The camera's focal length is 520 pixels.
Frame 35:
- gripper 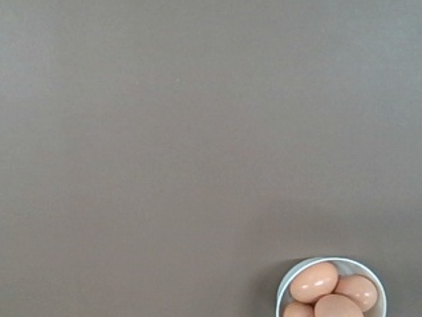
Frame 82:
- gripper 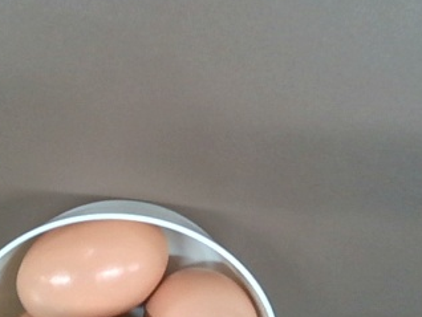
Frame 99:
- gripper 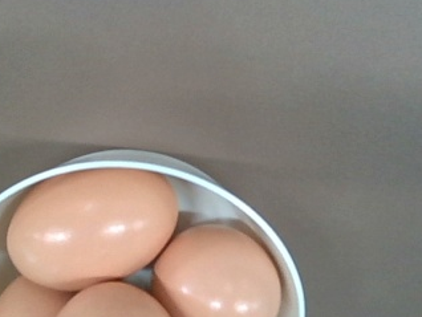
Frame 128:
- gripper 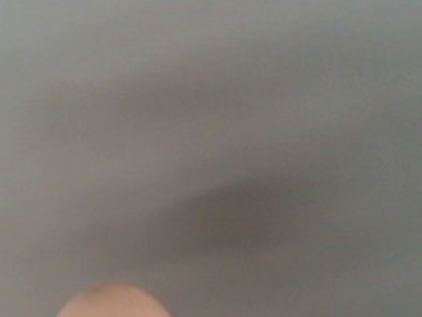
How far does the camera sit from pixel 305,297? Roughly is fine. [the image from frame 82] It's roughly 23 cm from the lens.
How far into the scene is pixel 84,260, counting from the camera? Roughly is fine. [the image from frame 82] Its depth is about 17 cm.
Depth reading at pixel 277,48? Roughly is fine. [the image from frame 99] I'd say 18 cm.
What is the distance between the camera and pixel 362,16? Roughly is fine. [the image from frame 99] Looks like 18 cm.
